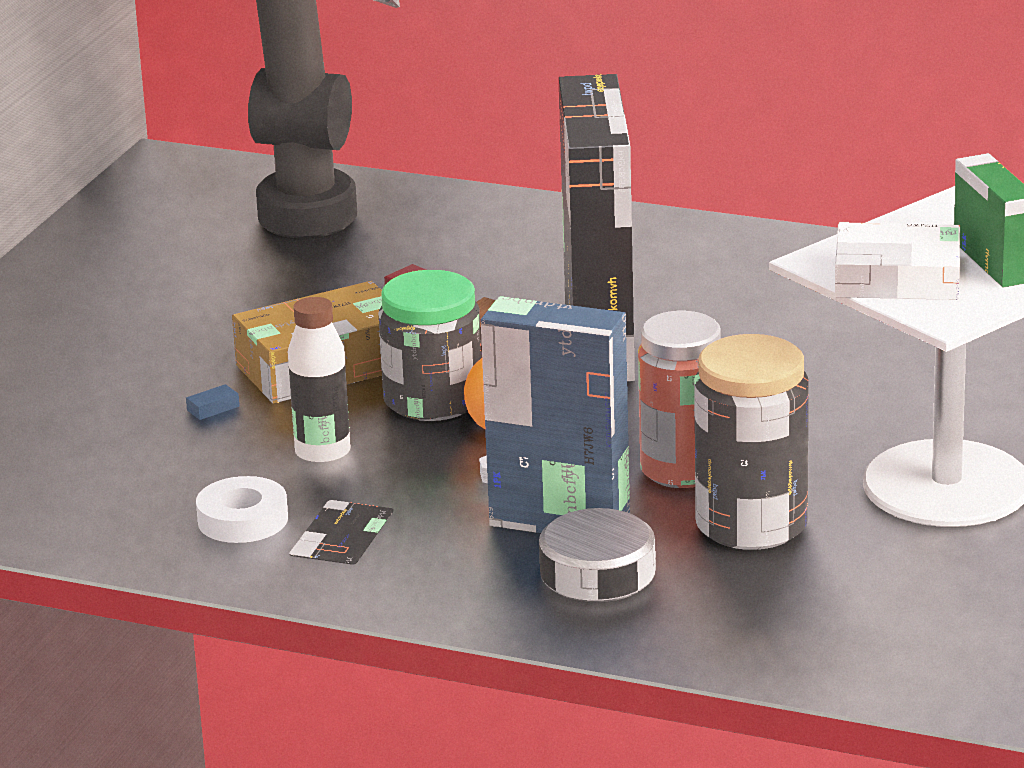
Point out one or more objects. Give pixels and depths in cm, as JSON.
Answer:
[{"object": "can", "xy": [597, 555], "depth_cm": 244.0}, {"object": "box", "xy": [990, 217], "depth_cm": 244.5}]

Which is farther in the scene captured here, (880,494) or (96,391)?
(96,391)

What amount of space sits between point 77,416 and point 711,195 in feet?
8.377

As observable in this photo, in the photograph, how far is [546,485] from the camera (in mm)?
2518

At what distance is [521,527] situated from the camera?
100.12 inches

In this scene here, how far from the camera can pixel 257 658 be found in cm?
404.2

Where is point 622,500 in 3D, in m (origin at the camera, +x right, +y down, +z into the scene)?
(0.083, 0.088, 2.527)

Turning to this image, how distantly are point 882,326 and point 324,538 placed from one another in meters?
0.559

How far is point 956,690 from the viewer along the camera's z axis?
7.643ft

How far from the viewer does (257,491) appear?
2.575 metres

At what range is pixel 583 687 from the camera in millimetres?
2374

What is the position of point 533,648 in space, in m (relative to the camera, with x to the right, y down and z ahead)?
(0.015, 0.188, 2.397)

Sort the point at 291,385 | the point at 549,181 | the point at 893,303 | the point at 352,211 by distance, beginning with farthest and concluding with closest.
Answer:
the point at 549,181
the point at 352,211
the point at 291,385
the point at 893,303

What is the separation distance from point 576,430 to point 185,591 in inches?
12.29

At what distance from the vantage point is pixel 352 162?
533.7 centimetres

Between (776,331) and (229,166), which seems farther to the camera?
(229,166)

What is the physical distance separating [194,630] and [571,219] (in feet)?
1.531

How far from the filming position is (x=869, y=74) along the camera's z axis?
18.319 ft
